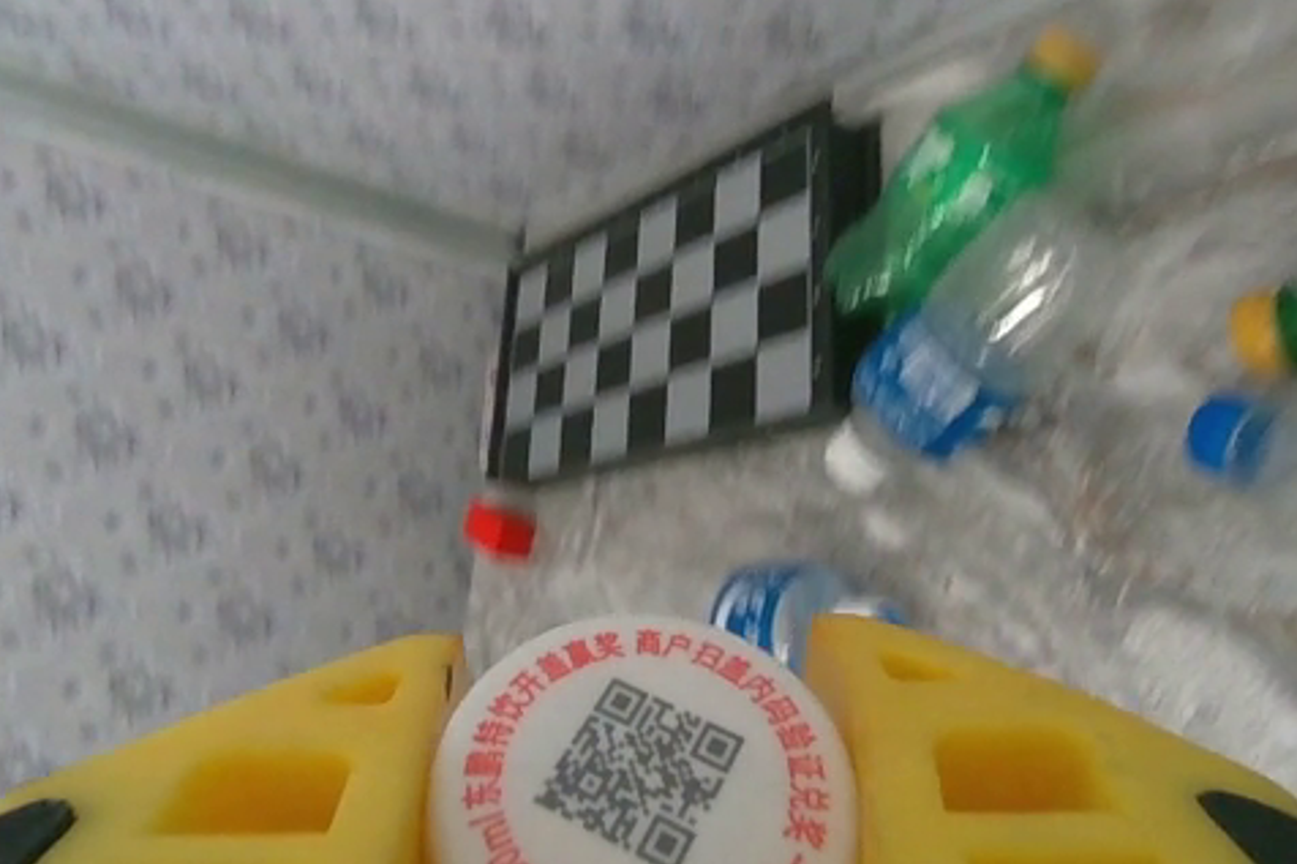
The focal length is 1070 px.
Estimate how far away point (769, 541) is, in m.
0.60
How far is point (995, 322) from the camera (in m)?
0.45
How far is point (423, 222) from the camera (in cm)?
96.3
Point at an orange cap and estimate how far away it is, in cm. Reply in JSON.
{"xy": [1254, 328], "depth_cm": 37.0}
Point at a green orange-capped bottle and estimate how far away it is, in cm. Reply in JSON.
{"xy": [987, 151], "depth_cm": 47.8}
